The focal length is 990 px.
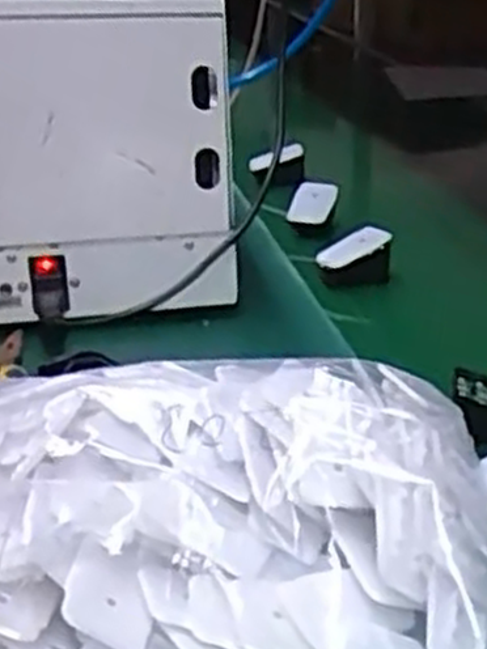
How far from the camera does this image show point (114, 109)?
0.77 metres

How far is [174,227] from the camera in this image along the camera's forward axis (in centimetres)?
81.5

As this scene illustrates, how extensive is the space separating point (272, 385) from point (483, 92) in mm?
1280

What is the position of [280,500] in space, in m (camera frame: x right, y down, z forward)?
(0.020, 0.090, 0.516)

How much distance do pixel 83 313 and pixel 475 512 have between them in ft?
1.38

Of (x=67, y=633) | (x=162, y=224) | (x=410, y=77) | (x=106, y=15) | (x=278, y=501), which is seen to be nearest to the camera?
(x=67, y=633)

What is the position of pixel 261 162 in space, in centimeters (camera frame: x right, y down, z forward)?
(2.3, -20.2, 122.5)

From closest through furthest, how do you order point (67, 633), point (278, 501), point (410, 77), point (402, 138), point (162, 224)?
1. point (67, 633)
2. point (278, 501)
3. point (162, 224)
4. point (410, 77)
5. point (402, 138)

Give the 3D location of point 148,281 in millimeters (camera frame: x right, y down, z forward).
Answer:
(-77, -36, 829)

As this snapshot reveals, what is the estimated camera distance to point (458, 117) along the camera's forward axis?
187.8 cm

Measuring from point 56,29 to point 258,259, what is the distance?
32.3 cm

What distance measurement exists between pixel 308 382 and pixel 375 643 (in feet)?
0.52

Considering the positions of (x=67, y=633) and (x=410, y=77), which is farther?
(x=410, y=77)

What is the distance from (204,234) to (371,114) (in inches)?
56.96

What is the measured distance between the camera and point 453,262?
7.207 feet

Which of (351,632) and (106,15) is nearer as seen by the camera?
(351,632)

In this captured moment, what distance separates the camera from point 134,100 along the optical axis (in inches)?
30.35

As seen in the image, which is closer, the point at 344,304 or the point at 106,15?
the point at 106,15

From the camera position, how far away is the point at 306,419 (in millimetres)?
544

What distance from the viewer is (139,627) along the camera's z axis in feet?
1.55

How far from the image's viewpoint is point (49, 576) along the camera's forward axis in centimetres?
47.0

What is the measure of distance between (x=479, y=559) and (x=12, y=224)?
469mm

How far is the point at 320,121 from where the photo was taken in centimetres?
232.8
